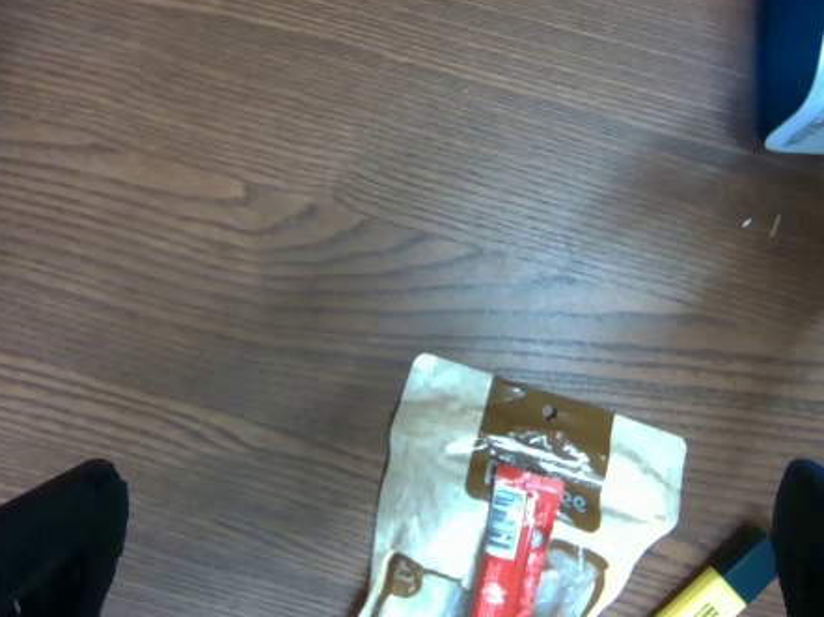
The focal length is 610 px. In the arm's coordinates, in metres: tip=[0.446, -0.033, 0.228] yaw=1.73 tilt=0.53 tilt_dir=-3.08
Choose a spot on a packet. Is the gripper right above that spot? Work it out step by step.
Packet: at (478, 422)
Going straight down, the gripper lands at: (415, 376)
Gap right in the image ≈ 0.033 m
Gap up in the image ≈ -0.022 m
Image right, in the arm's axes = (cos(yaw), sin(yaw)) = (cos(1.73), sin(1.73)) = (-0.159, 0.987)
Image up, in the arm's axes = (-sin(yaw), cos(yaw)) = (-0.987, -0.159)
Move = gap right × image right + gap up × image up = 0.033 × (-0.159, 0.987) + (-0.022) × (-0.987, -0.159) = (0.016, 0.036) m
Target = tip + move = (0.446, -0.033) + (0.016, 0.036) = (0.462, 0.003) m
Length of the move = √(0.016² + 0.036²) = 0.039 m
Lined up (within 0.02 m)? 0.039 ≥ 0.02, so no
